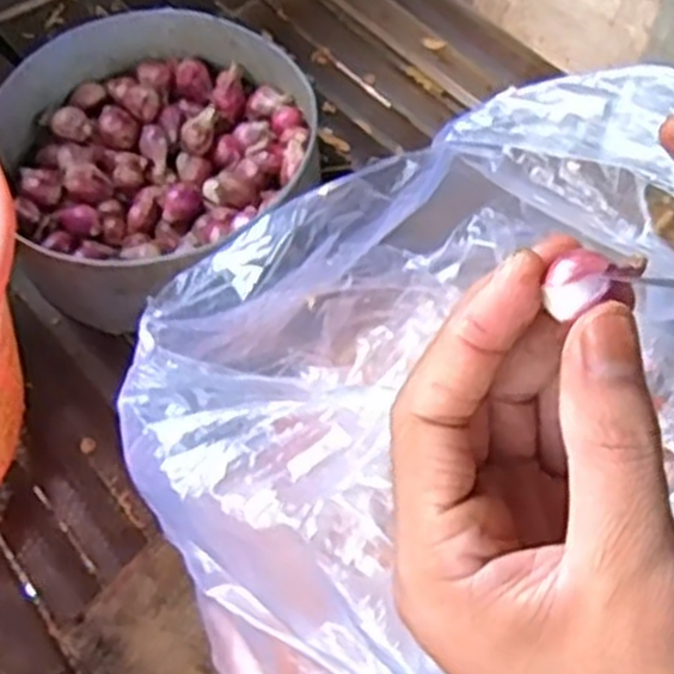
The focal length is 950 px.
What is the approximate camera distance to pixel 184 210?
56.0 cm

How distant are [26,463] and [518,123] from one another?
12.73 inches

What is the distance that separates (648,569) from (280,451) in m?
0.123

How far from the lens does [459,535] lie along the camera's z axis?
20.6 centimetres

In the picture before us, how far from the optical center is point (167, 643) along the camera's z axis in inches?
16.79

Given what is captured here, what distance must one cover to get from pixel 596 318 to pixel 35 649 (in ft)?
1.145

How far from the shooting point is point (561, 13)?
1.249 meters

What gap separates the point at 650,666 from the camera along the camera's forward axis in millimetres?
189

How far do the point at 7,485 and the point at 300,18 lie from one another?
0.406 metres

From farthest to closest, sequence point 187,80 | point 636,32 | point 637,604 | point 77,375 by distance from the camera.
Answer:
point 636,32 > point 187,80 > point 77,375 > point 637,604

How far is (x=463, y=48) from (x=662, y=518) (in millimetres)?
546

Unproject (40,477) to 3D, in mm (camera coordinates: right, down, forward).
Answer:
(-154, 73, 498)

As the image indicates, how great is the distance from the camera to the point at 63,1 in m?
0.722

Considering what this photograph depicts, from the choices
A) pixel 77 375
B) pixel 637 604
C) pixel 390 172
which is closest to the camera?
pixel 637 604

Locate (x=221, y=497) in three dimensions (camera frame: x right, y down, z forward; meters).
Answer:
(-0.033, 0.046, 0.272)

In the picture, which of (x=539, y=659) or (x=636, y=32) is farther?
(x=636, y=32)

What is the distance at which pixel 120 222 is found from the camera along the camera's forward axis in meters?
0.571

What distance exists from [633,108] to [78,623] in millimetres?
323

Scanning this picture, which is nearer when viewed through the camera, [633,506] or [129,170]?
[633,506]

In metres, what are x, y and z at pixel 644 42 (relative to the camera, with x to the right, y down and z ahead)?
(0.375, -0.359, 1.141)

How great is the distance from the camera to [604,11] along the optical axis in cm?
118.1

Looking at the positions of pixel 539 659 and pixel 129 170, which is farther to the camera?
pixel 129 170

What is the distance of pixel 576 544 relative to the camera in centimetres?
19.8
